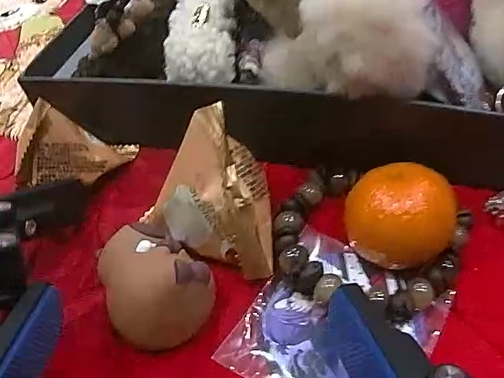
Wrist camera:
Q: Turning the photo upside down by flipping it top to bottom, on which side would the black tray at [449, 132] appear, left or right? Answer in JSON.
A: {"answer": "right"}
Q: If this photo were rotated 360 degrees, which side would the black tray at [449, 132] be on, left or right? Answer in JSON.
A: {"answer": "right"}
